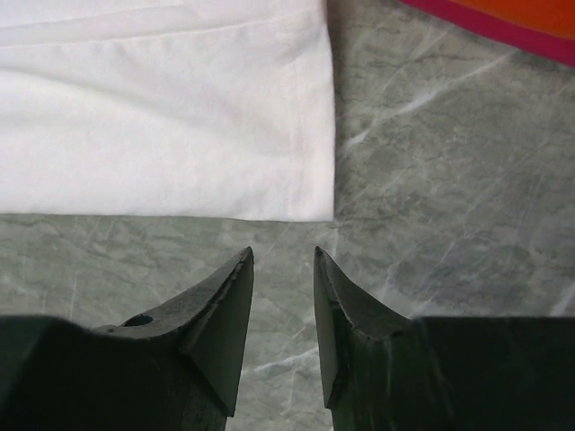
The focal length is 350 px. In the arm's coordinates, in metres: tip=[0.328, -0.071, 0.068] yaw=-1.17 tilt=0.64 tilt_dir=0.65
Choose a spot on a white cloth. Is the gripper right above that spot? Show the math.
White cloth: pixel (145, 107)
Spot straight below the gripper: (304, 221)
Gap right in the picture ≈ -0.095 m
Gap up in the picture ≈ 0.064 m
Picture right, in the arm's axes = (cos(yaw), sin(yaw)) = (cos(-1.17), sin(-1.17)) = (0.390, -0.921)
Picture up, in the arm's axes = (-sin(yaw), cos(yaw)) = (0.921, 0.390)
Move = gap right × picture right + gap up × picture up = -0.095 × (0.390, -0.921) + 0.064 × (0.921, 0.390) = (0.022, 0.112) m
Target = tip + move = (0.328, -0.071) + (0.022, 0.112) = (0.350, 0.041) m
Length of the move = √(0.022² + 0.112²) = 0.114 m
Lined up (within 0.02 m)? 0.114 ≥ 0.02, so no
